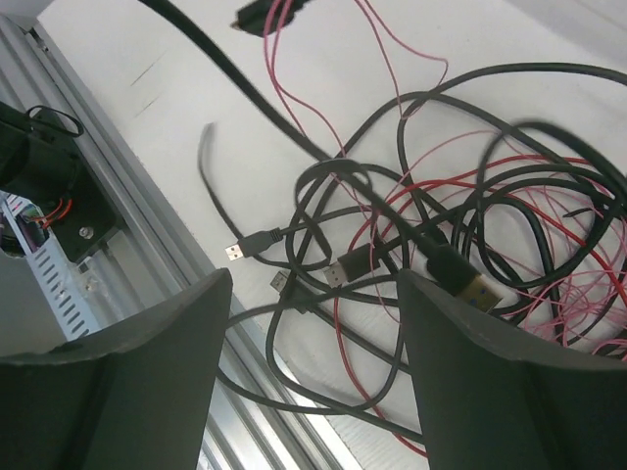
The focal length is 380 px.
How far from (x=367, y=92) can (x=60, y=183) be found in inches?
12.70

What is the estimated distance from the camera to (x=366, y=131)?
35.1 cm

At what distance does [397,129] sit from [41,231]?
396 mm

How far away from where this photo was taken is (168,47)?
17.16 inches

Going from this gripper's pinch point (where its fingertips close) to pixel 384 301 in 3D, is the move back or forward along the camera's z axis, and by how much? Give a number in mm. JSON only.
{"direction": "forward", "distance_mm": 161}

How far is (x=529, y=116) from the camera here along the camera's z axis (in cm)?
32.0

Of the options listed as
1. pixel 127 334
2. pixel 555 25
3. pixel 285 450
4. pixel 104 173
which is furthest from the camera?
pixel 104 173

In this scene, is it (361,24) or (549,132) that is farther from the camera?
(361,24)

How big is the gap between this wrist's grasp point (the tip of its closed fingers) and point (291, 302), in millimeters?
182

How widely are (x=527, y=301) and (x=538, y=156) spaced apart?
0.117m

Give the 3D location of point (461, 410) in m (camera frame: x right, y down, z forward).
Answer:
(0.032, 0.040, 0.086)

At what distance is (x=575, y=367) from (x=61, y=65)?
0.603 meters

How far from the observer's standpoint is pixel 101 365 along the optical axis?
64 millimetres

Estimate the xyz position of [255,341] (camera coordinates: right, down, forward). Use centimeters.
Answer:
(-5.6, 9.3, 33.2)

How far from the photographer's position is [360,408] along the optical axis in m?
0.293

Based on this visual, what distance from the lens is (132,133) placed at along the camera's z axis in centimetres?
42.2

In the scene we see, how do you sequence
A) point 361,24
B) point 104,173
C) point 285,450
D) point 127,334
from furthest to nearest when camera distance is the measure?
1. point 104,173
2. point 361,24
3. point 285,450
4. point 127,334

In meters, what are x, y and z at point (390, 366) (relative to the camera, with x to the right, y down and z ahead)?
(0.056, 0.104, 0.300)

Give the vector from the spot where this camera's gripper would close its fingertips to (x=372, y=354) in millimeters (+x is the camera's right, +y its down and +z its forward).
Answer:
(44, 79, 156)

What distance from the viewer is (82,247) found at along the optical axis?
38.5 cm

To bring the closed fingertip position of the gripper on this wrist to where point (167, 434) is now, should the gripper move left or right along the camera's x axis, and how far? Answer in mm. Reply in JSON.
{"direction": "left", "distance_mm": 35}

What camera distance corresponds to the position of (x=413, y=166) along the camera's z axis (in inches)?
13.08

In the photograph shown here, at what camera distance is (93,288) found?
15.13 inches

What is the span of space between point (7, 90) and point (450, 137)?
545mm

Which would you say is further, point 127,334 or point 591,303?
point 591,303

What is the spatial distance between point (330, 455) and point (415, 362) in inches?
8.57

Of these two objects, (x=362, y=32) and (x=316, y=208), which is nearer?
(x=316, y=208)
